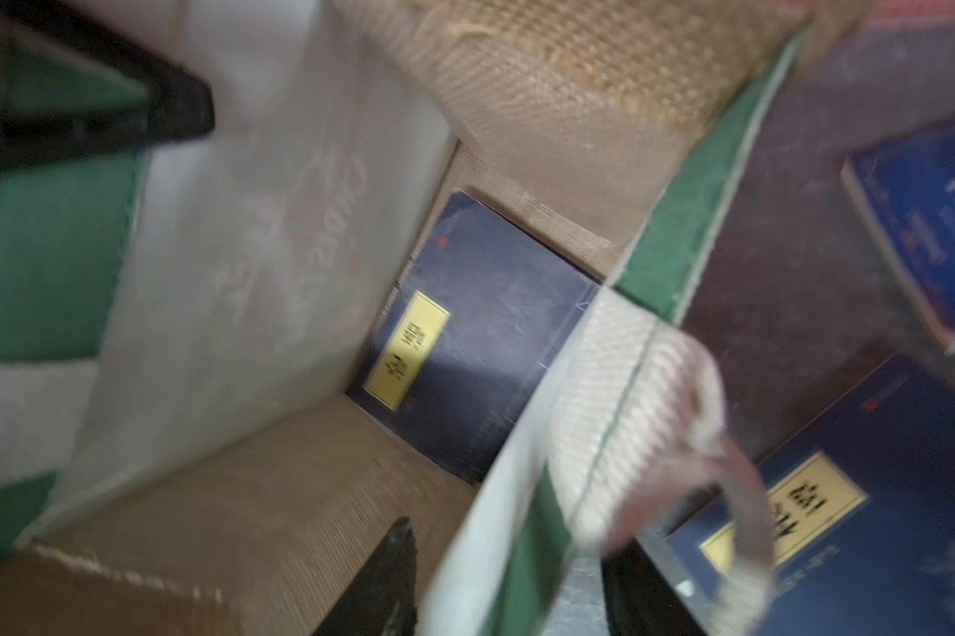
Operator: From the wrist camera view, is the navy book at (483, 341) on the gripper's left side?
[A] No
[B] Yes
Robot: [B] Yes
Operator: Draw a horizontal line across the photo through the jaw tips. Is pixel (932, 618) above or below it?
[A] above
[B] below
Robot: [B] below
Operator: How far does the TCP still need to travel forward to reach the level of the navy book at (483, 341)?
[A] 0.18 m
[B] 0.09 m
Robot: [A] 0.18 m
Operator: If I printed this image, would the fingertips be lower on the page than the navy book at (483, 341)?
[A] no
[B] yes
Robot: [B] yes
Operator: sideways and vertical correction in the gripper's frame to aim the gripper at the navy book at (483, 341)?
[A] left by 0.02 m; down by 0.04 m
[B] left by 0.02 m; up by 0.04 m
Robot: [A] left by 0.02 m; down by 0.04 m
